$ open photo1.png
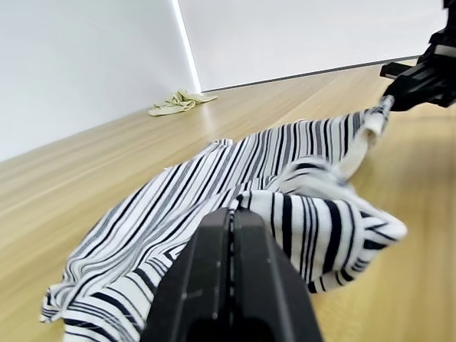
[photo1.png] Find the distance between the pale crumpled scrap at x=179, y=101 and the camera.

0.846 meters

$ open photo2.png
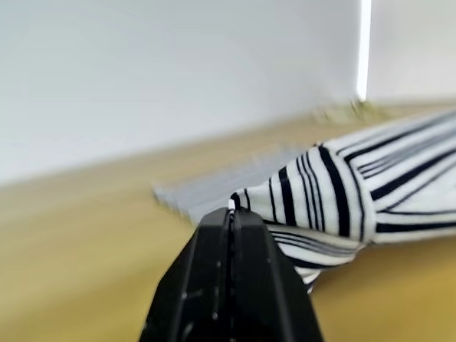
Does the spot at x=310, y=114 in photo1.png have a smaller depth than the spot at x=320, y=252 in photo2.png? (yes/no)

No

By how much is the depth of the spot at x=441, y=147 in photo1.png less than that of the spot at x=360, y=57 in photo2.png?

0.581 meters

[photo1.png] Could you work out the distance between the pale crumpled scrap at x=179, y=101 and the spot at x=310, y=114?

0.522 meters

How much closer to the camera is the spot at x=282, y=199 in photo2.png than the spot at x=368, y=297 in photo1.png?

0.032 meters

